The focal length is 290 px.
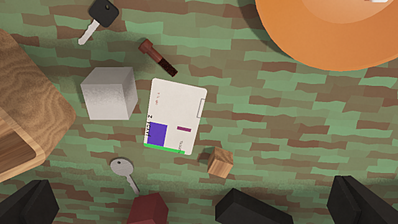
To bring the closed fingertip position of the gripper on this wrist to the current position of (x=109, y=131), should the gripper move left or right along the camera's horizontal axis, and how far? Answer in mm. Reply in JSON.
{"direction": "left", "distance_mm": 94}

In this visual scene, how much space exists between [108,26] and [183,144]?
0.14 metres

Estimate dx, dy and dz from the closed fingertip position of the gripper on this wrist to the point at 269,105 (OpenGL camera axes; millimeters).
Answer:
(73, 37, -177)

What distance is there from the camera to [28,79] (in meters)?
0.27

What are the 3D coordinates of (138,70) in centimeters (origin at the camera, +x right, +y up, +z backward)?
(-5.8, 3.9, -27.8)

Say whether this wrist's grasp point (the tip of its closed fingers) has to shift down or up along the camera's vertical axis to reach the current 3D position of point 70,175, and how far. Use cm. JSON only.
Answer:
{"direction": "down", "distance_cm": 4.7}

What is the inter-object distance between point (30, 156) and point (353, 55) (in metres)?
0.30

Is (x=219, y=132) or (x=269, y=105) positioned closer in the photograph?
(x=269, y=105)

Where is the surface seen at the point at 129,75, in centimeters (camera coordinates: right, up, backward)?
(-6.3, 3.3, -26.5)

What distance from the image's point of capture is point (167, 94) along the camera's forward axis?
288mm

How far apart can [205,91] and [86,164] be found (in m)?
0.17

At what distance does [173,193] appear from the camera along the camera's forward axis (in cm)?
36.3

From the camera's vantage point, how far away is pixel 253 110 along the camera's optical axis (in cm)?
29.3

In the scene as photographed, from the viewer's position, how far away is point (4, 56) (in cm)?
25.1

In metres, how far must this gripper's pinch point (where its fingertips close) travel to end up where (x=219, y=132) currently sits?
0.20

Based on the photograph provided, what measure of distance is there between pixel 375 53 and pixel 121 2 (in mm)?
213

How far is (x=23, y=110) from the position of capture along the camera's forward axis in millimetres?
247

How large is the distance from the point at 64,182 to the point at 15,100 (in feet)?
0.52

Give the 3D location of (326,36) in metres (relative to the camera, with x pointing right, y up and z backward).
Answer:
(0.105, 0.062, -0.240)

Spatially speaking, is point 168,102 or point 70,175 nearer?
point 168,102

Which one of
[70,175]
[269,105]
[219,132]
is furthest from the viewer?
[70,175]

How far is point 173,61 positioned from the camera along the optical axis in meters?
0.27

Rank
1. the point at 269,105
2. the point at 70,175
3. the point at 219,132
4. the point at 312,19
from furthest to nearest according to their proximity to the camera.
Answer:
the point at 70,175 → the point at 219,132 → the point at 269,105 → the point at 312,19

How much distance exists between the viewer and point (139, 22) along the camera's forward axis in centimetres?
25.3

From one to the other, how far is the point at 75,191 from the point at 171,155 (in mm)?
143

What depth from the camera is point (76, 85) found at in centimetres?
29.0
